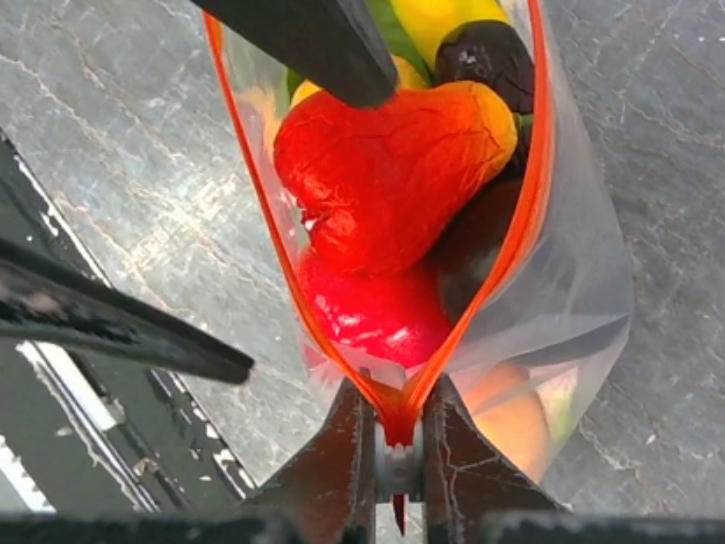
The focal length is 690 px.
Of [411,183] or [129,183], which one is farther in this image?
[129,183]

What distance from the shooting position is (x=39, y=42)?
0.41 metres

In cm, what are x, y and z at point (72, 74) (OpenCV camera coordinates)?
(-16.4, -11.2, 40.7)

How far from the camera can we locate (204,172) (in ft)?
1.30

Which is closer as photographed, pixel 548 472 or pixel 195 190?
pixel 548 472

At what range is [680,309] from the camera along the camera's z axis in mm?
357

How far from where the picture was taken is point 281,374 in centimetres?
39.7

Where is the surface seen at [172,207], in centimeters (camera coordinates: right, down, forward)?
(-10.8, -3.6, 40.1)

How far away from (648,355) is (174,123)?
293 millimetres

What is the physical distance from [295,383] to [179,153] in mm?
146

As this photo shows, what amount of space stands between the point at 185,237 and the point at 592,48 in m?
0.25

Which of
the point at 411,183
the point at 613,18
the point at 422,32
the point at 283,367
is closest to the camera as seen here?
the point at 411,183

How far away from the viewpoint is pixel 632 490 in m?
0.37

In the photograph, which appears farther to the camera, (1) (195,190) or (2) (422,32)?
(1) (195,190)

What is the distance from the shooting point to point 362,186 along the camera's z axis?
0.19m

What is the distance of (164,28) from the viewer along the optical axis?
396 mm

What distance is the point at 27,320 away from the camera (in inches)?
2.99

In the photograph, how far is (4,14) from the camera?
1.349ft

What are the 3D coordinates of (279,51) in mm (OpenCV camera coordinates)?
(-14, -36, 117)

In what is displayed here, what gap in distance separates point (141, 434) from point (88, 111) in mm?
190

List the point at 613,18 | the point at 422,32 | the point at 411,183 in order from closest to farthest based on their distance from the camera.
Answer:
the point at 411,183 → the point at 422,32 → the point at 613,18

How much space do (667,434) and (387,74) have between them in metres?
0.32

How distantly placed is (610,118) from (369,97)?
0.913 ft
